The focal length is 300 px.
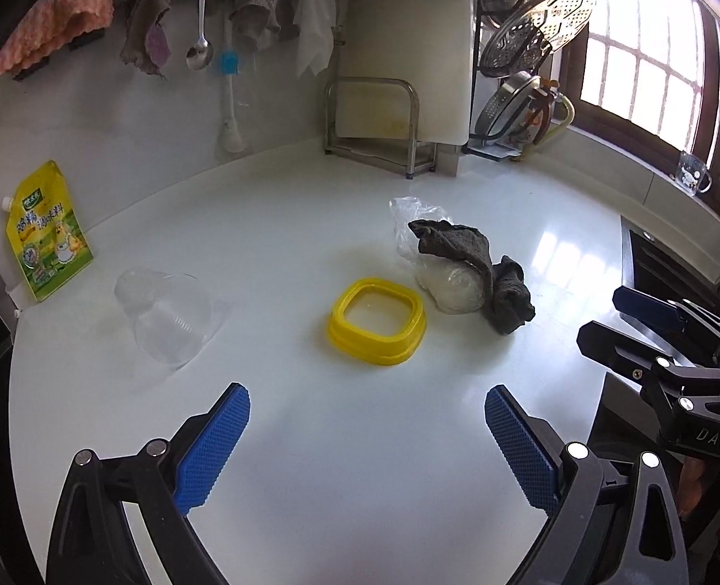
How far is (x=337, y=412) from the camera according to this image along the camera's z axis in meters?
0.176

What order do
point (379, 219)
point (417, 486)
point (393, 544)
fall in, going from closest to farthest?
1. point (393, 544)
2. point (417, 486)
3. point (379, 219)

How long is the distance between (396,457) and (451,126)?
42.6 cm

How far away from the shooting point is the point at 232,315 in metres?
0.236

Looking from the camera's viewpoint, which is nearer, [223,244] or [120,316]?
[120,316]

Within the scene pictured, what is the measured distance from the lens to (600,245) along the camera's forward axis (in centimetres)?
35.3

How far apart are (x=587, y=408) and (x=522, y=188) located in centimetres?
45.6

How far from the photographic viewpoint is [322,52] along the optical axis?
36.7 centimetres

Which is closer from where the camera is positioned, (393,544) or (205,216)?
(393,544)

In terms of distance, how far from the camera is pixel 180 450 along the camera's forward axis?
6.5 cm

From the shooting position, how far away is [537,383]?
0.187m

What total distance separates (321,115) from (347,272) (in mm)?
432

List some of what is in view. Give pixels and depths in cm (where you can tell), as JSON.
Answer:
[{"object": "yellow seasoning pouch", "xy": [47, 231]}, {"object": "dark grey rag", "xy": [479, 269], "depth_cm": 21.7}, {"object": "clear plastic cup", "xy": [169, 313]}, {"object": "white countertop", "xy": [319, 464], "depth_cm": 14.9}, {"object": "crumpled clear plastic bag", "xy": [446, 284]}, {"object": "yellow plastic lid ring", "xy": [376, 327]}]

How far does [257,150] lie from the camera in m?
0.478

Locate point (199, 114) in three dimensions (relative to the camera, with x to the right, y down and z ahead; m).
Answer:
(-0.258, -0.287, 0.363)

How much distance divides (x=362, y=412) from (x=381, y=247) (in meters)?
0.185

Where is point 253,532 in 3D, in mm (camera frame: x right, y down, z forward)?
(-59, 129, 115)

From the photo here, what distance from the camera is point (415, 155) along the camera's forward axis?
458mm
